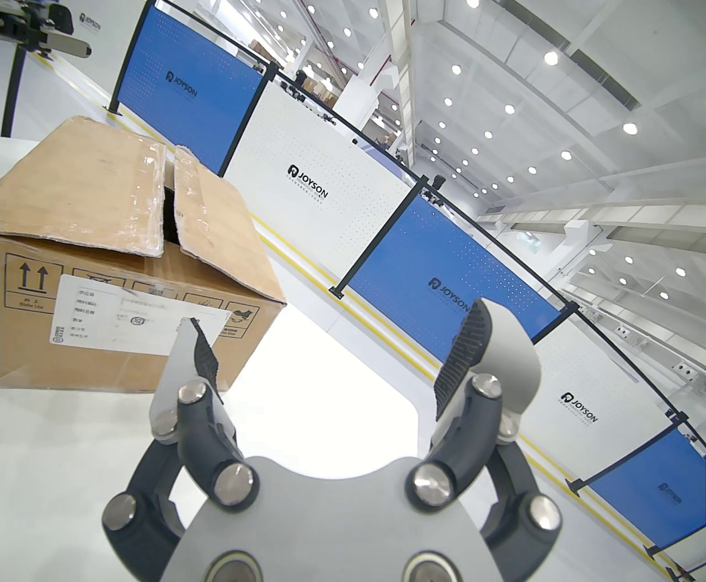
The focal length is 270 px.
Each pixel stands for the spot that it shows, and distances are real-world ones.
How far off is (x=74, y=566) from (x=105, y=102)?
12.009 feet

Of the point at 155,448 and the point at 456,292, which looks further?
the point at 456,292

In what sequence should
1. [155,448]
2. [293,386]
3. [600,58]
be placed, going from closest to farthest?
[155,448] → [293,386] → [600,58]

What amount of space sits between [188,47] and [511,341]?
3170 mm

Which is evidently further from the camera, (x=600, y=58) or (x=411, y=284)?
(x=600, y=58)

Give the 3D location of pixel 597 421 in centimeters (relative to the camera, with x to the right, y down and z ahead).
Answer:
(202.1, 102.1, 204.1)

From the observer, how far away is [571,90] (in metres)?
4.657

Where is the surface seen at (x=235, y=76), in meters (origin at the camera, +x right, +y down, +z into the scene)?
(-0.886, -1.733, 2.036)

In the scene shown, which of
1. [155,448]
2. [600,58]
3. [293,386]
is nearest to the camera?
[155,448]

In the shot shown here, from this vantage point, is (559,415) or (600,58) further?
(600,58)

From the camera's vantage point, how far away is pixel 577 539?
1.735 metres

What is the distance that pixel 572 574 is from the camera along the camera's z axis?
56.14 inches

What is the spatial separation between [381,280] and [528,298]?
113.1 cm

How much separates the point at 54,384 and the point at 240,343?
6.63 inches

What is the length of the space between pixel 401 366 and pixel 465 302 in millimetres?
727

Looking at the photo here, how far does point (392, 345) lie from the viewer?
224.3 cm

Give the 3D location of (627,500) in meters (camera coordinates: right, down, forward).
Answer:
(2.448, 1.778, 2.083)

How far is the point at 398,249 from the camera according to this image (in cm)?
217.5

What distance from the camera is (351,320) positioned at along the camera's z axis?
215.6 centimetres

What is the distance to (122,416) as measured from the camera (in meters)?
0.272

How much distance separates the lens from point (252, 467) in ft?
0.198

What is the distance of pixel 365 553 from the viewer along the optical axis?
0.049 metres

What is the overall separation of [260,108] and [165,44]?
107.5cm
